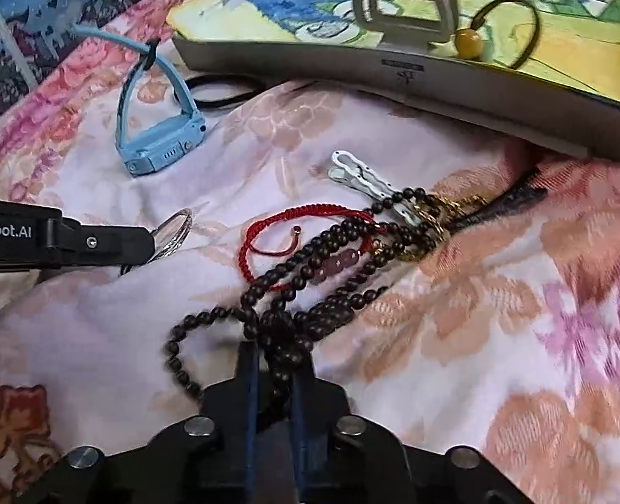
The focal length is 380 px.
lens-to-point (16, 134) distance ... 0.271 meters
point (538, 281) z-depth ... 0.108 meters
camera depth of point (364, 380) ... 0.102 meters
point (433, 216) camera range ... 0.168 meters
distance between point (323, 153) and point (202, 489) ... 0.170 meters
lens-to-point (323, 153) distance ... 0.196 meters
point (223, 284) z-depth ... 0.141 meters
